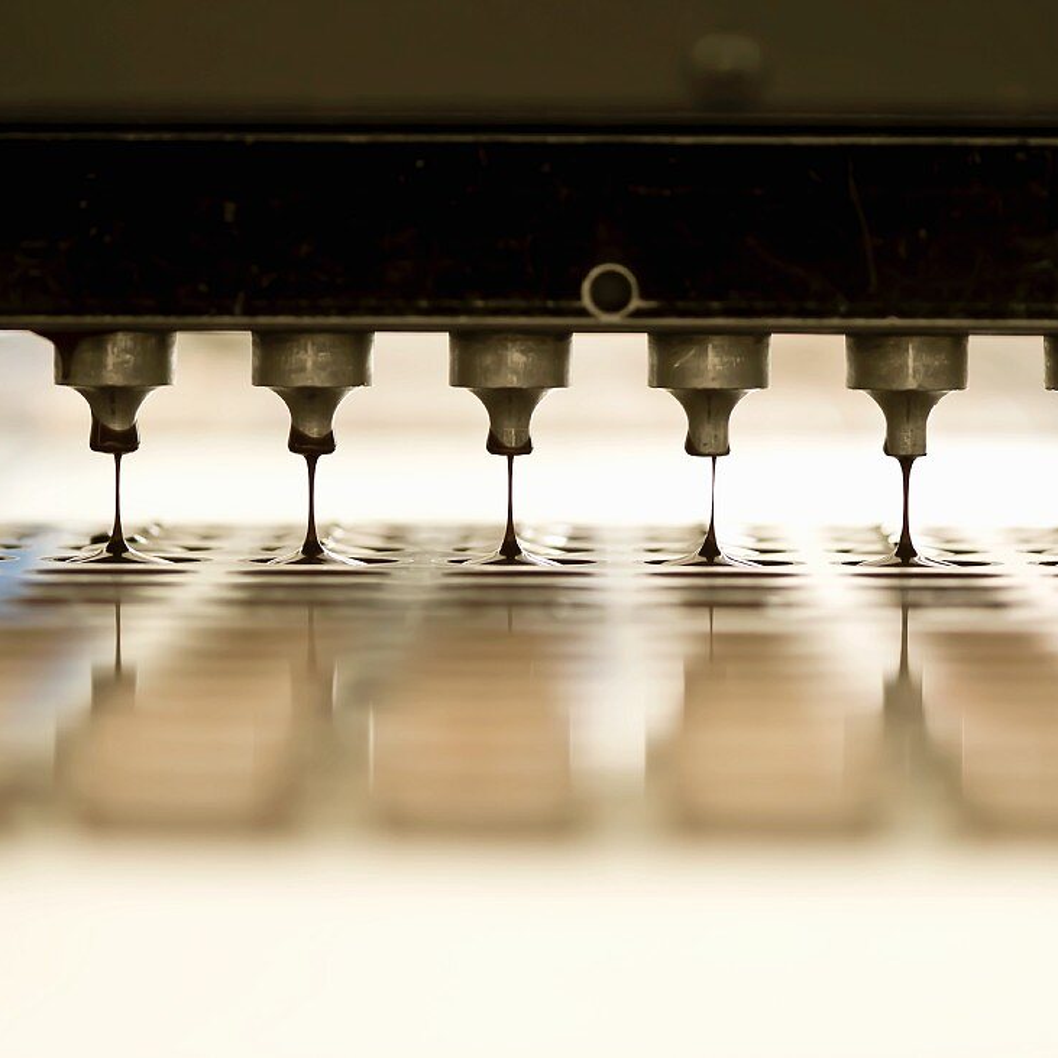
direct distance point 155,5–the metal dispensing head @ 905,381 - 13.4 cm.
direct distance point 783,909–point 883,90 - 14.7 cm.
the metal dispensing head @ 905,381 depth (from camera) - 41.2 cm.
